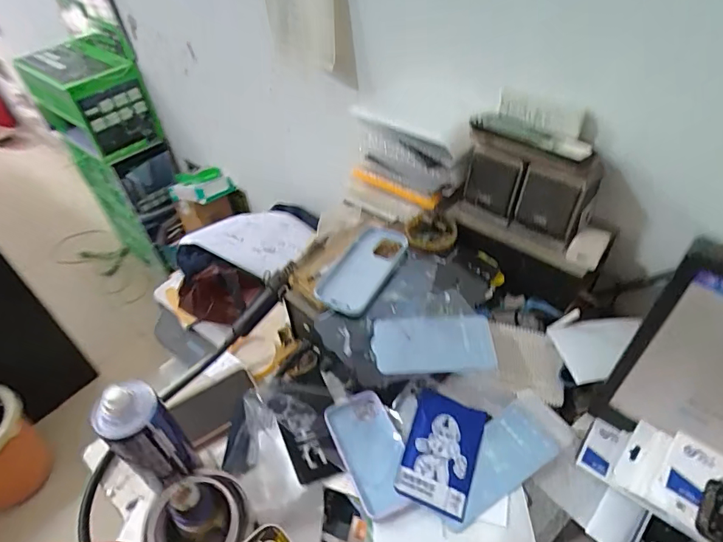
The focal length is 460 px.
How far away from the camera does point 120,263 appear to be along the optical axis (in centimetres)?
193.3

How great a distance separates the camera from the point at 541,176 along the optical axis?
622 mm

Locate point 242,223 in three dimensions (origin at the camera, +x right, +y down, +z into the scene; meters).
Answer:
(-0.257, -0.103, 0.990)

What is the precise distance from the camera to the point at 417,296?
597mm

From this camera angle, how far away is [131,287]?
187.0cm

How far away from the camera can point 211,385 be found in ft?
2.280

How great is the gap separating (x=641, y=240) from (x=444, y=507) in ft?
1.503

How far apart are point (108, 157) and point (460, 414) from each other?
133.8cm

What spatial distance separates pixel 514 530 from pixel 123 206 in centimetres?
153.7

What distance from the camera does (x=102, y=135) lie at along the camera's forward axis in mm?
1347

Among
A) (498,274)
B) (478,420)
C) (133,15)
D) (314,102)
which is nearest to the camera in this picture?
(478,420)

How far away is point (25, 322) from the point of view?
52.40 inches

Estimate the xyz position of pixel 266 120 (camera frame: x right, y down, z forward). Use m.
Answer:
(-0.219, -0.347, 1.059)

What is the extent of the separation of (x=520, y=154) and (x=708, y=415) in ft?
1.207

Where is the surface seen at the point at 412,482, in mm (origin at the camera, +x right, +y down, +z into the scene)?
(56, 233, 505)

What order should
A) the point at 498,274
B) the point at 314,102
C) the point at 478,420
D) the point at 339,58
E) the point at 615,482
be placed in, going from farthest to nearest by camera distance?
the point at 314,102, the point at 339,58, the point at 498,274, the point at 478,420, the point at 615,482

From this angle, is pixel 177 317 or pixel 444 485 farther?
pixel 177 317

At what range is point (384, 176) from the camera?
0.769 m

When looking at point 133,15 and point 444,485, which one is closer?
point 444,485

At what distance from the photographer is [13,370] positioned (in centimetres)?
141.6

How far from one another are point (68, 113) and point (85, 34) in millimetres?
258

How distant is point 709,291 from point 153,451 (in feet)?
1.798

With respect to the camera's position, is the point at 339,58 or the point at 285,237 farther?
the point at 285,237
